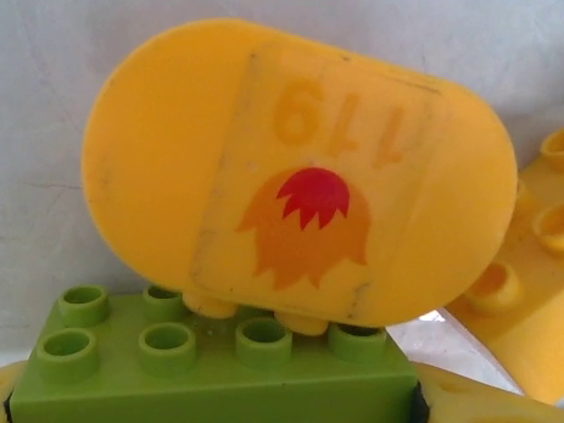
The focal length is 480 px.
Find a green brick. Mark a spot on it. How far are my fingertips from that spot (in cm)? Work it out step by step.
Where the fingertips would meet: at (218, 393), depth ≈ 9.3 cm
Green brick: at (109, 417), depth ≈ 7.2 cm
Ahead = object depth − fingertip depth = 7.2 − 9.3 = -2.1 cm
Right of the fingertips ≈ -1.7 cm
Down from the fingertips ≈ -0.4 cm
Distance = √(ahead² + right² + down²) = √((-2.1)² + (-1.7)² + (-0.4)²) = 2.7 cm
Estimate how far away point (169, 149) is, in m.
0.062
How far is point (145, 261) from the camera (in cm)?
6.8
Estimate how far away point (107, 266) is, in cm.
10.1
